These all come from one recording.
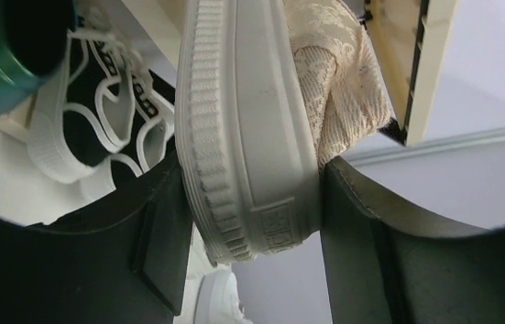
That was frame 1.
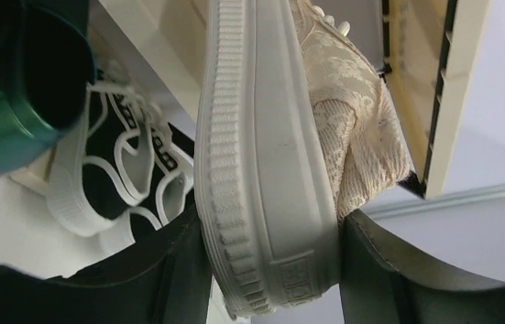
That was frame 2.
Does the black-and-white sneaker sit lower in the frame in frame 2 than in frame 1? Yes.
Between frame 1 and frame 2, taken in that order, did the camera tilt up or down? Up.
